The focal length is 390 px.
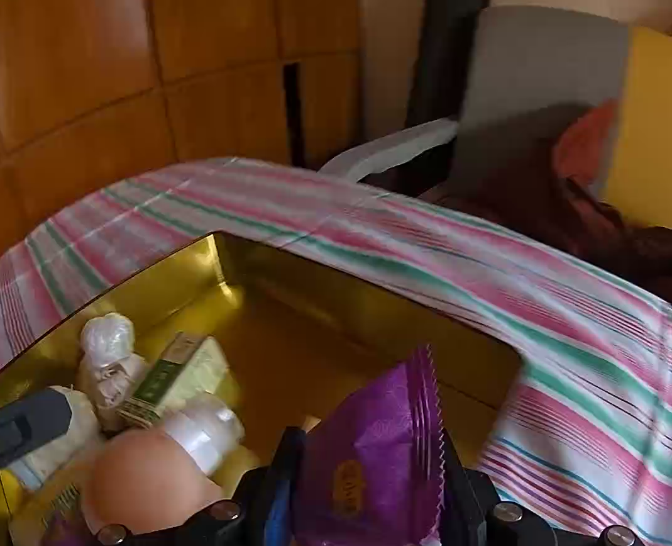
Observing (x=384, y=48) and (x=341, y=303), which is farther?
(x=384, y=48)

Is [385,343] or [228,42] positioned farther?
[228,42]

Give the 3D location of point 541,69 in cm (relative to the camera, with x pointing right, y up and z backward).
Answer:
(44.3, 48.3, -69.6)

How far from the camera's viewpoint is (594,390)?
7.94 inches

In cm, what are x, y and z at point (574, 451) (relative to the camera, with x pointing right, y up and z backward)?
(13.1, -9.4, -16.5)

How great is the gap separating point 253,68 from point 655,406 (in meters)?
1.091

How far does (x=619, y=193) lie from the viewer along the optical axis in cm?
65.0

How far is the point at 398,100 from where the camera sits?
1232 millimetres

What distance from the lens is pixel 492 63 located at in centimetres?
77.1

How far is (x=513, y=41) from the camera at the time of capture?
720 mm

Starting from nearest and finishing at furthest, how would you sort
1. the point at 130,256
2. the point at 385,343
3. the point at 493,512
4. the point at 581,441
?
the point at 493,512
the point at 581,441
the point at 385,343
the point at 130,256

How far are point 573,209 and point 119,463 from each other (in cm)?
61.3

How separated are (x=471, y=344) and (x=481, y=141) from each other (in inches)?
31.35

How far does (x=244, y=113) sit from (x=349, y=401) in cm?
103.7

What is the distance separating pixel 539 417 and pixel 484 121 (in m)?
0.818

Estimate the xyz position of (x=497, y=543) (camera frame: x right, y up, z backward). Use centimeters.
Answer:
(3.2, -5.4, -5.8)

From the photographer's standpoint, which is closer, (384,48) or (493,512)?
(493,512)

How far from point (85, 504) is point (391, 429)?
0.515 ft

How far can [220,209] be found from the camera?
49.0 cm

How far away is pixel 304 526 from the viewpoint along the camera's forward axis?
0.260 ft

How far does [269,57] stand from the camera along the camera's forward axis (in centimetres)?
96.2

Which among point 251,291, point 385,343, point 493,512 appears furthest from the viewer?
point 251,291

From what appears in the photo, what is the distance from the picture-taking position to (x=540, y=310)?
0.268 metres
